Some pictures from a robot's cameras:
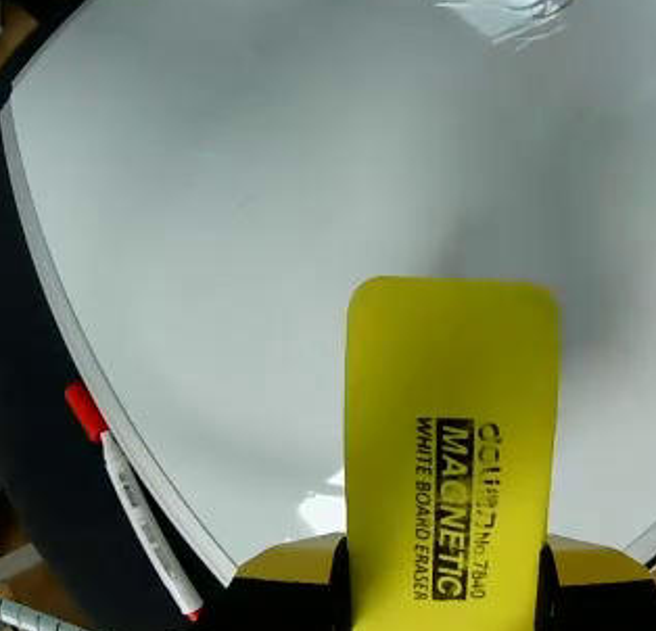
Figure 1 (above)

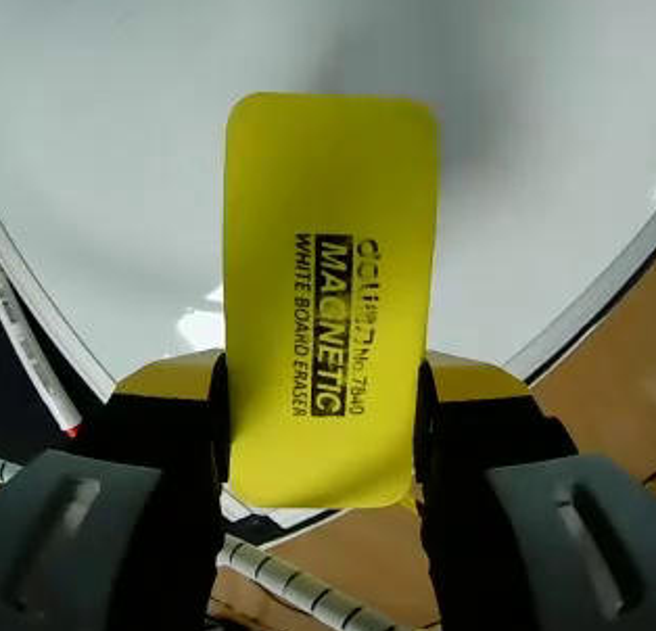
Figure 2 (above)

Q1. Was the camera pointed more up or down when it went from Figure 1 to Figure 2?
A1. down

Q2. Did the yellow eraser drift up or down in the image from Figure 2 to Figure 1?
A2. down

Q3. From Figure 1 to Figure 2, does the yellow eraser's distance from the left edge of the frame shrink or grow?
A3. shrink

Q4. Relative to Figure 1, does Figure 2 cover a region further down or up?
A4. down

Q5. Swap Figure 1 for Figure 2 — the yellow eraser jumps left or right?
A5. left

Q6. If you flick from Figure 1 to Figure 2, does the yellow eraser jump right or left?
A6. left

